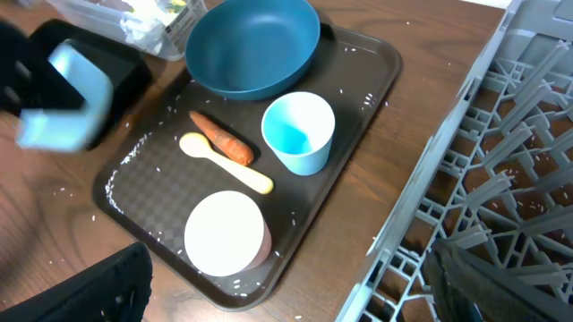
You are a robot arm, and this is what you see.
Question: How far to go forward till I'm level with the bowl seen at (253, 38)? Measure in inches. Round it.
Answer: 17 in

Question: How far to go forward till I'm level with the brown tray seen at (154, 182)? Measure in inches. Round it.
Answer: 11 in

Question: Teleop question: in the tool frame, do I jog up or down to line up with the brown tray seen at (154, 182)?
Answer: down

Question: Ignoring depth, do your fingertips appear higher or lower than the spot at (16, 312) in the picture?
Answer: higher

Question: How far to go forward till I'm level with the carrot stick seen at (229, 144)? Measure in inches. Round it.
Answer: 11 in

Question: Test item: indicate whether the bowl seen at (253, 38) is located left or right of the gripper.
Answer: left

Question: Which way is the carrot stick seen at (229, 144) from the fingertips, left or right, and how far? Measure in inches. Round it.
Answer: 3 in left

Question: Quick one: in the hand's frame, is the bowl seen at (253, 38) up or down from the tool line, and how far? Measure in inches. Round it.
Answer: 2 in up

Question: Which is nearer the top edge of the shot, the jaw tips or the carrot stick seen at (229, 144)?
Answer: the carrot stick seen at (229, 144)

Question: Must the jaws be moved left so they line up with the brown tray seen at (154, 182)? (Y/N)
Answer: Y

